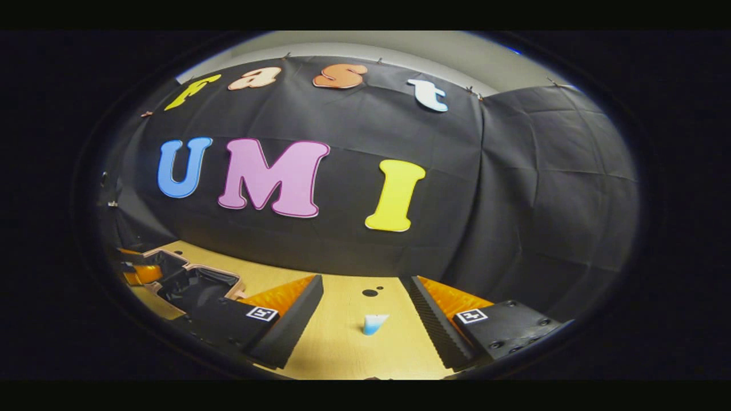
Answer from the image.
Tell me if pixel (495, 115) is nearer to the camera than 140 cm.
Yep
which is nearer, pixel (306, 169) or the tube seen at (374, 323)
The tube seen at (374, 323)
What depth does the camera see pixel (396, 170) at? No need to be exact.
59 cm
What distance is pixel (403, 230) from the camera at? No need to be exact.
64 cm
